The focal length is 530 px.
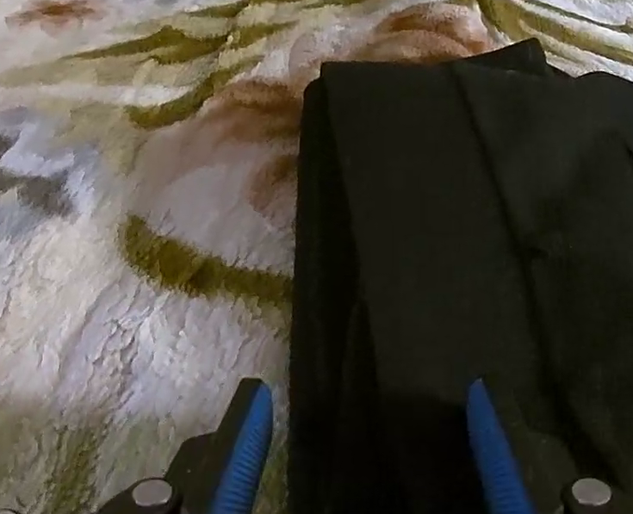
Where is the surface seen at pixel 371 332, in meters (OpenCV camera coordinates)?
(0.014, 0.019, 0.133)

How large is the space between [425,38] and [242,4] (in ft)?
0.40

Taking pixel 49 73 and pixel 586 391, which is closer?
pixel 586 391

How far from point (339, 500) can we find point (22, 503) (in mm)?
85

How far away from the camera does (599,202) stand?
159 mm

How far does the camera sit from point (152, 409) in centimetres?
13.8

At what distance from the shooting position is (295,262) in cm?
16.1

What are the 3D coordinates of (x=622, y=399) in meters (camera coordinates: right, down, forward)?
(0.080, 0.038, 0.119)

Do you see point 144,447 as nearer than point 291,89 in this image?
Yes

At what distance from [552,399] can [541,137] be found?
0.10 metres

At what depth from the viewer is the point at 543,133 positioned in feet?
0.58

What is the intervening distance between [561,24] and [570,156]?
21.6 cm

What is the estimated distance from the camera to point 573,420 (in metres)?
0.12

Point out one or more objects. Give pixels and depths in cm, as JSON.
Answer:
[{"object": "black pants", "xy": [527, 263], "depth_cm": 14.4}, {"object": "floral fleece blanket", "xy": [10, 281], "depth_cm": 16.0}]

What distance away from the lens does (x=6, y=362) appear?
0.14m

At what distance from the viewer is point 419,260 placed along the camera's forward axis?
0.474ft

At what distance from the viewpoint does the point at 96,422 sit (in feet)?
0.44

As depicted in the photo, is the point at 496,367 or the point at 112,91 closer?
the point at 496,367
